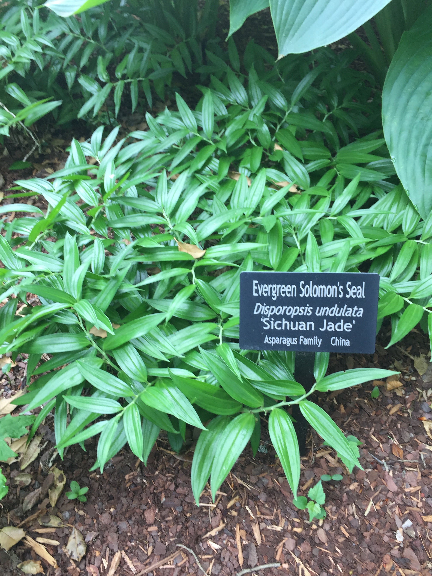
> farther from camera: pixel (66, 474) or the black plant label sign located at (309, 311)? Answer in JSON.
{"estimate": "pixel (66, 474)"}
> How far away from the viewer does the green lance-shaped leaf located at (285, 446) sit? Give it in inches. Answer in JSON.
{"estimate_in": 16.5}
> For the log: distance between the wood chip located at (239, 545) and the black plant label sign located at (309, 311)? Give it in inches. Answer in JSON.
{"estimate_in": 9.8}
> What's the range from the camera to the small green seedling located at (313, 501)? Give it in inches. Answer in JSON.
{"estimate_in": 19.5}
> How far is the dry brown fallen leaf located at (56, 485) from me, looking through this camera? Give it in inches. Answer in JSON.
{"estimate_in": 20.3}
